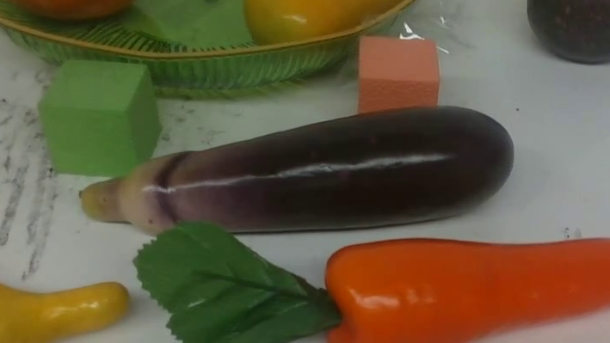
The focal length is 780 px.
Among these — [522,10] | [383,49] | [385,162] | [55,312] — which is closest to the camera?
[55,312]

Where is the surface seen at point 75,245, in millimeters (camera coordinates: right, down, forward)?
(-87, 29, 309)

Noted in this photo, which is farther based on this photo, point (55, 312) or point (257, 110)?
point (257, 110)

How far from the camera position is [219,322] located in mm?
231

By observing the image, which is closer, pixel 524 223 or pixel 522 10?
pixel 524 223

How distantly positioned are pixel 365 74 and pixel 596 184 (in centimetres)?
11.2

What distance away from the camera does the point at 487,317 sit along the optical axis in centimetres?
24.8

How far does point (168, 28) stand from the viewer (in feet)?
1.43

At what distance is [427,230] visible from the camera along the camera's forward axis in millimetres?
311

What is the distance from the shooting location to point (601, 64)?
408mm

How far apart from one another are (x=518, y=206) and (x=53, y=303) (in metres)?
0.18

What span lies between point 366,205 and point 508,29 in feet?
0.63

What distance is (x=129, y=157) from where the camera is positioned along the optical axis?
0.33m

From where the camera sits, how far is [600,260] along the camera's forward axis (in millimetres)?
268

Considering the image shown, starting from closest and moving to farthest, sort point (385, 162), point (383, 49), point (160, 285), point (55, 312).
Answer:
point (160, 285)
point (55, 312)
point (385, 162)
point (383, 49)

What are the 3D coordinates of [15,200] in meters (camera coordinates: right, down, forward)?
(-0.115, 0.012, 0.330)

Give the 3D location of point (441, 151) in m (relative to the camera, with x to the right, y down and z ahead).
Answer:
(0.052, -0.008, 0.295)

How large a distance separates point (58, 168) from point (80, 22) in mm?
119

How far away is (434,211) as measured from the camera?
30.3 cm

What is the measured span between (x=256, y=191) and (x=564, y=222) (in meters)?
0.13

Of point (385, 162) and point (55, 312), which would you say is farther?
point (385, 162)

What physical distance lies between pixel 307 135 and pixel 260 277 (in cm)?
8.3

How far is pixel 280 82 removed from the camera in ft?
1.29
